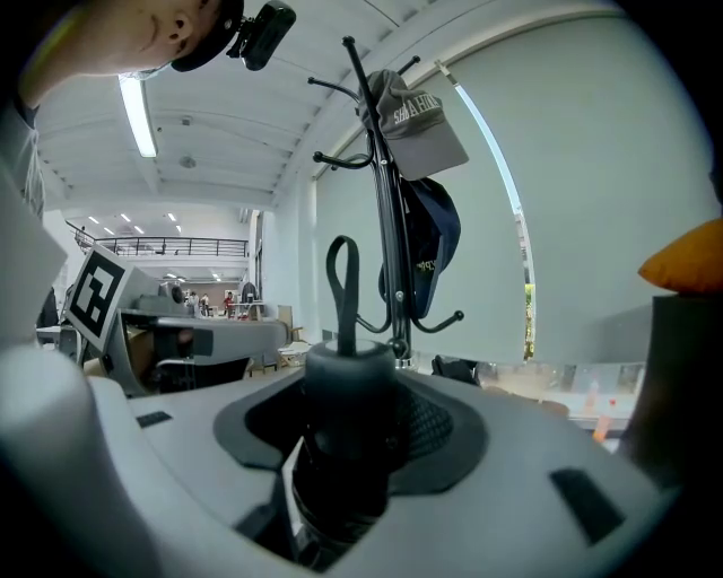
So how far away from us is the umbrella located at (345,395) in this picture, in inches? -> approx. 3.0 in
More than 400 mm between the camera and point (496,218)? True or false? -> true
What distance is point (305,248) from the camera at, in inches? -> approx. 71.9 in
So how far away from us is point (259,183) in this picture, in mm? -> approx. 2208 mm
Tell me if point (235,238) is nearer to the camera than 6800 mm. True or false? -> true
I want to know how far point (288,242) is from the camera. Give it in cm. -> approx. 202.4 cm
